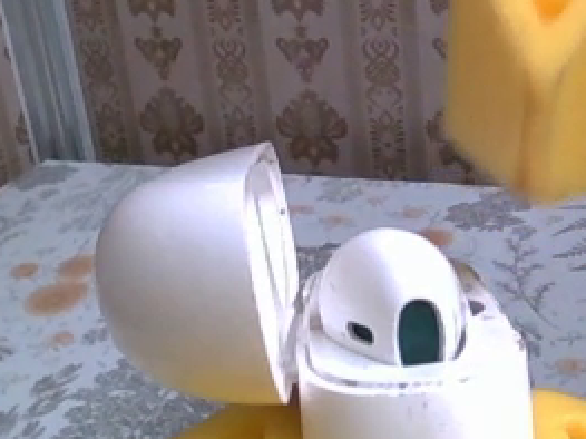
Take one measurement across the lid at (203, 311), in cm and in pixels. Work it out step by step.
Physical span ~ 2.0 cm
Endpoints: (179, 168), (218, 399)
Span in the image = sqrt((218 - 179)**2 + (399 - 168)**2) = 234 px
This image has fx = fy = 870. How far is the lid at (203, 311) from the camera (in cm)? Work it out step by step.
Distance from the camera = focal length * physical span / span in the image = 870 * 2.0 / 234 = 7.4 cm
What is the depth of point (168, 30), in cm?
78.9
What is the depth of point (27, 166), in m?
0.83
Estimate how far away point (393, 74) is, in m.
0.74
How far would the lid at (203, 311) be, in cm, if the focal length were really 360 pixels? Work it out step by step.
Distance from the camera = focal length * physical span / span in the image = 360 * 2.0 / 234 = 3.1 cm
